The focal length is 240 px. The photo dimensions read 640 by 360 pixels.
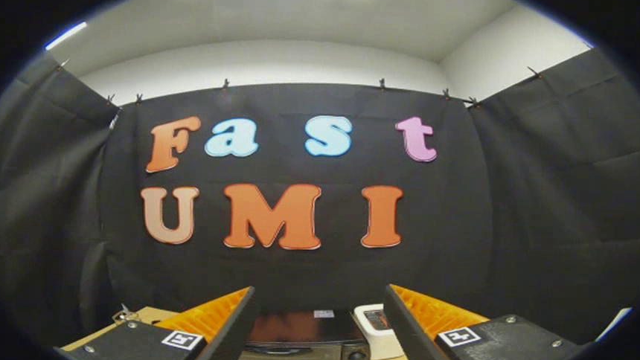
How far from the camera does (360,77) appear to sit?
5.809ft

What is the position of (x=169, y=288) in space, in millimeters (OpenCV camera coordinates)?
(-681, 534, 828)

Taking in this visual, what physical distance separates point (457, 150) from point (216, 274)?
1.271 meters

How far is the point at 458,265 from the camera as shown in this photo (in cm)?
90.3

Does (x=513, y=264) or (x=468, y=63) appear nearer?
(x=513, y=264)

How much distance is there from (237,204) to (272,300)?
0.465m

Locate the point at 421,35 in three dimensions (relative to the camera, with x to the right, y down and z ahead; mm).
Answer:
(911, -1567, 1709)

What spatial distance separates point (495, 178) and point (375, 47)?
1741 millimetres

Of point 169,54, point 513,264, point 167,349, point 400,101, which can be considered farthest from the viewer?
point 169,54

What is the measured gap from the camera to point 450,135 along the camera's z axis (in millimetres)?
1084

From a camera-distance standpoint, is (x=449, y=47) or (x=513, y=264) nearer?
(x=513, y=264)

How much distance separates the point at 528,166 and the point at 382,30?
1767 millimetres

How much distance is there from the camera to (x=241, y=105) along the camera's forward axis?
3.508ft

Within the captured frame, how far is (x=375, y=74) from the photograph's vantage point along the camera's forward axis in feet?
5.942

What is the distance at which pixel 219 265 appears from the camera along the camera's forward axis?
0.870m

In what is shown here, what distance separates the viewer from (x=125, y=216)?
89.7 cm

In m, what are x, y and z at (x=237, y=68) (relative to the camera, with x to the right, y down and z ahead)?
(-0.636, -1.020, 1.638)

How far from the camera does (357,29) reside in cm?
173.9

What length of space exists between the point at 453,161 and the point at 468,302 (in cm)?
78.4

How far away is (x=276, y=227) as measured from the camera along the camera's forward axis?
3.003ft

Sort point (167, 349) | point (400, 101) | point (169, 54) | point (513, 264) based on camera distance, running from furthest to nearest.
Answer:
point (169, 54), point (400, 101), point (513, 264), point (167, 349)

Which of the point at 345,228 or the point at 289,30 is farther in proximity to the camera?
the point at 289,30

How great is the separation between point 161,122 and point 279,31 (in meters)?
1.438
